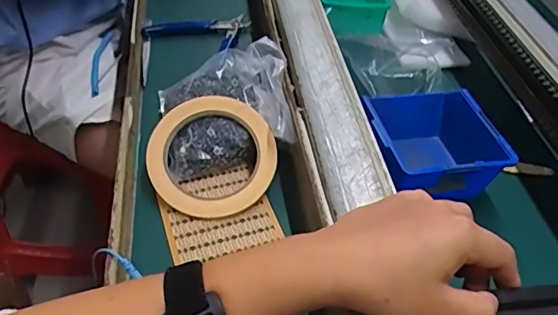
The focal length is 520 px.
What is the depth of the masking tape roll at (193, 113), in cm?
42.5
